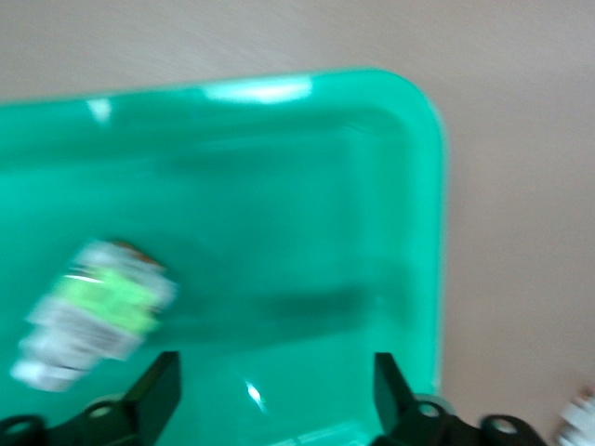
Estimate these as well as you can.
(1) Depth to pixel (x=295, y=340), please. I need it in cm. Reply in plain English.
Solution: The camera is separated from pixel (x=295, y=340) by 20.8 centimetres.
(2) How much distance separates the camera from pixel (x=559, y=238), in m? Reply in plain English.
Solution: Pixel (x=559, y=238) has a depth from the camera of 0.230 metres.
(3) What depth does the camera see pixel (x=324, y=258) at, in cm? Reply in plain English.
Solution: Pixel (x=324, y=258) sits 19.6 centimetres from the camera.
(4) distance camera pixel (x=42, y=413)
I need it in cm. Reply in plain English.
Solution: The camera sees pixel (x=42, y=413) at a depth of 18.8 centimetres.
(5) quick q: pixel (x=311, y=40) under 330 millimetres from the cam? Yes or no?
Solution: Yes.
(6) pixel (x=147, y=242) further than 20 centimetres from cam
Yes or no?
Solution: No.
